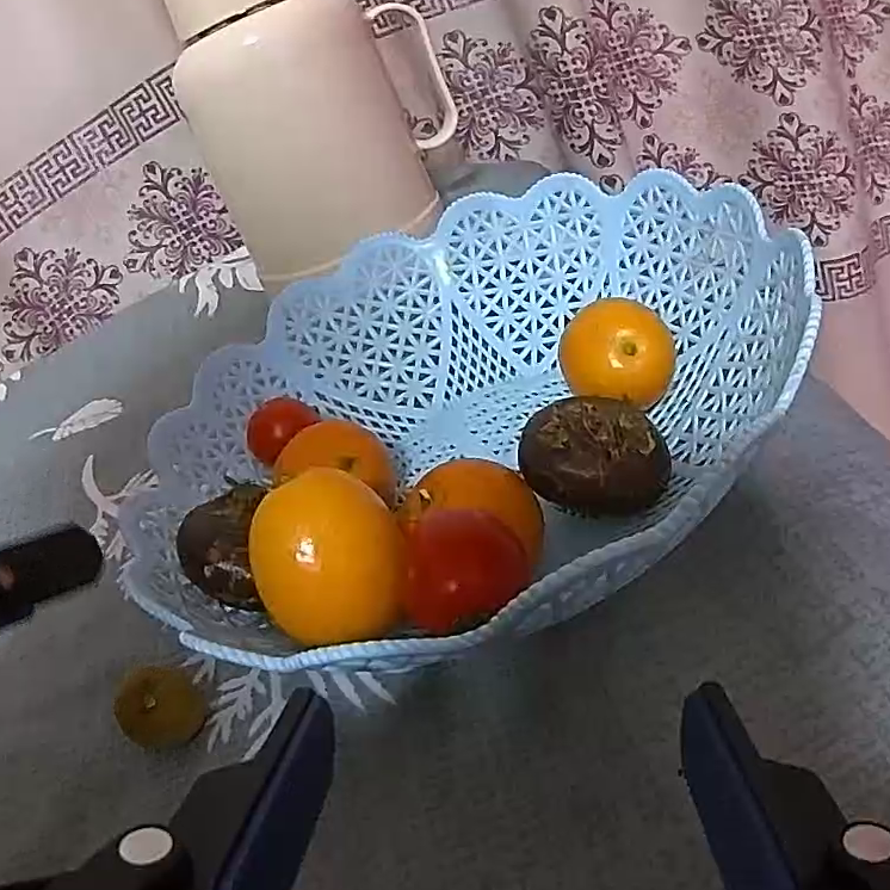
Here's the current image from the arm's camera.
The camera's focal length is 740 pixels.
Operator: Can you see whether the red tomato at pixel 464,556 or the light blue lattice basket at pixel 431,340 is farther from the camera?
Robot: the light blue lattice basket
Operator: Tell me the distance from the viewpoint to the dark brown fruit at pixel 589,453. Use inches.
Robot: 7.5 in
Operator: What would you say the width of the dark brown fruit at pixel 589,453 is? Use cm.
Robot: 4.1 cm
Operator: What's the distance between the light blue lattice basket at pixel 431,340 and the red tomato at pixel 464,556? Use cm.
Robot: 15.8 cm
